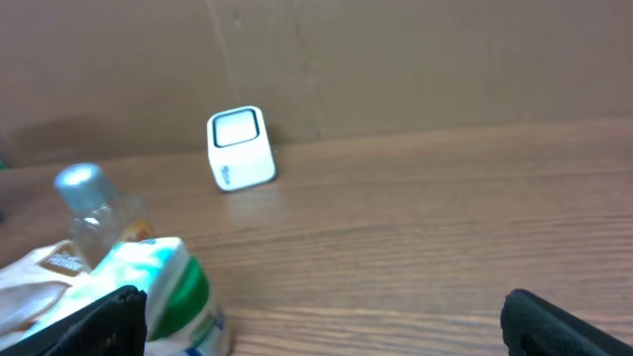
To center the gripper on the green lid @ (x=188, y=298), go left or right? Easy: left.
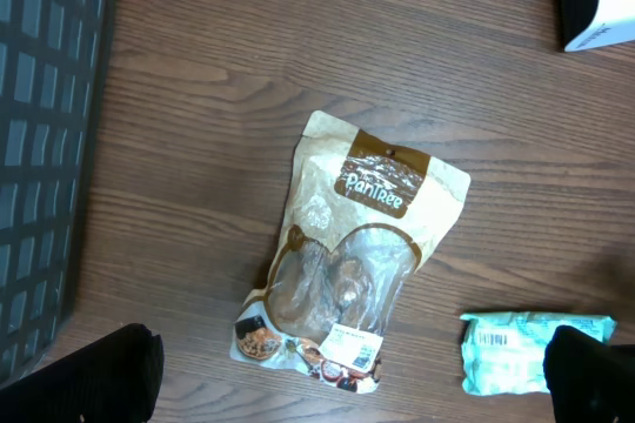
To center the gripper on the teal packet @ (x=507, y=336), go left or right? Easy: right.
